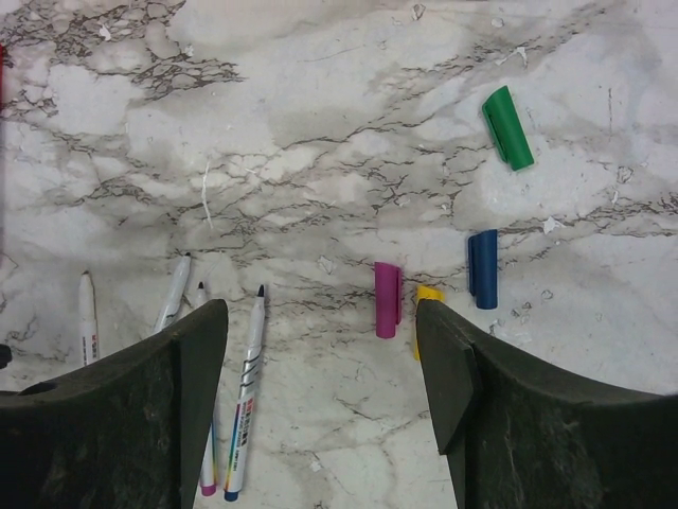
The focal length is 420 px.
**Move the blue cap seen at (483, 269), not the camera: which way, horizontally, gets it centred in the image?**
left

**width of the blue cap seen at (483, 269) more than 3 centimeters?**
no

